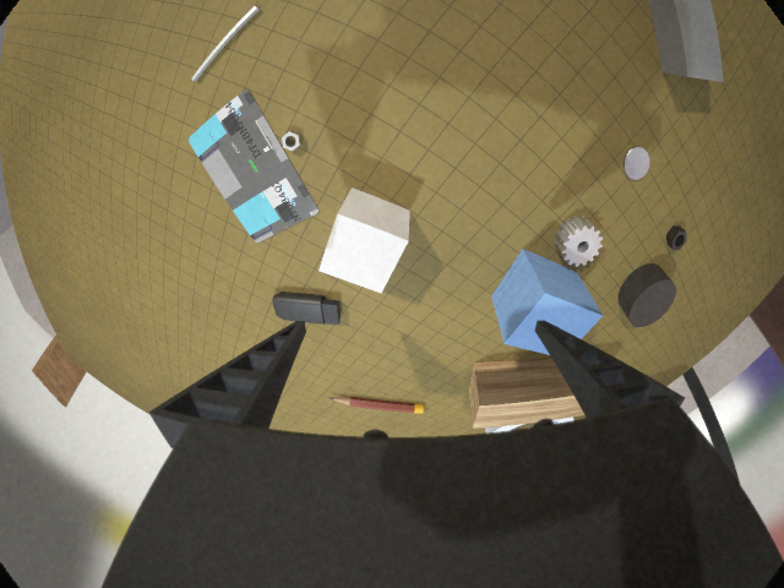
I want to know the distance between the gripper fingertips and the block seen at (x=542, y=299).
6.8 cm

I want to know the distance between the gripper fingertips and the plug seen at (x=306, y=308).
10.8 cm

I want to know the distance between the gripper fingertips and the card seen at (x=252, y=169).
13.2 cm

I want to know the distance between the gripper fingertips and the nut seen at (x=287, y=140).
12.0 cm

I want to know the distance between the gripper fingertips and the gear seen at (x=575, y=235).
10.7 cm

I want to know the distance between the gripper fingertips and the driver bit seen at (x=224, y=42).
18.1 cm

